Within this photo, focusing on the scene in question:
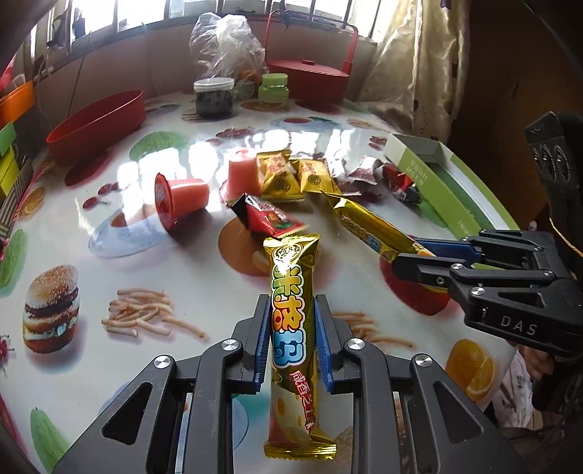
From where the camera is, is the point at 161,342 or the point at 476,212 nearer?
the point at 161,342

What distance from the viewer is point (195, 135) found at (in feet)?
0.89

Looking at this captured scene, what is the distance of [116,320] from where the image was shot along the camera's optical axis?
0.387 ft

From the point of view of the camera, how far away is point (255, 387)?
0.217ft

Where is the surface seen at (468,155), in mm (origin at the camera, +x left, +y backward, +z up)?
(-789, -693, 392)

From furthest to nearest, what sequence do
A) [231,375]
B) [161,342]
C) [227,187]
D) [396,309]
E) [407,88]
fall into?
[407,88]
[227,187]
[396,309]
[161,342]
[231,375]

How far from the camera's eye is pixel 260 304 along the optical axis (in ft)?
0.36

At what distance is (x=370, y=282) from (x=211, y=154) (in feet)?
0.73

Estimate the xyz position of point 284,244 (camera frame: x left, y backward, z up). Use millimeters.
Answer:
(3, -134, 0)

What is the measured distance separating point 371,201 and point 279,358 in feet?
0.62

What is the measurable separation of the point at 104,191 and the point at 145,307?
0.543 feet

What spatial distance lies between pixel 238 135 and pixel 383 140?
0.816 ft

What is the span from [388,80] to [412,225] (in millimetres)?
740

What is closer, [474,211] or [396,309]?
[396,309]

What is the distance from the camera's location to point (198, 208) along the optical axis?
0.590 ft

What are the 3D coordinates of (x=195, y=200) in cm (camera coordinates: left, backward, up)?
(7.7, -16.9, 3.6)

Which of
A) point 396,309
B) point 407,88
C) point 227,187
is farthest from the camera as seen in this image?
point 407,88

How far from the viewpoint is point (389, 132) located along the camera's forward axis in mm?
377

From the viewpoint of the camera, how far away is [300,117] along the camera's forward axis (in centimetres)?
34.8

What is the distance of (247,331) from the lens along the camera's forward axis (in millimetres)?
89

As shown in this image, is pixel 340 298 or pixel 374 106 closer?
pixel 340 298

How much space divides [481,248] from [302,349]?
0.466 feet

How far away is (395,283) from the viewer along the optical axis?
170 mm
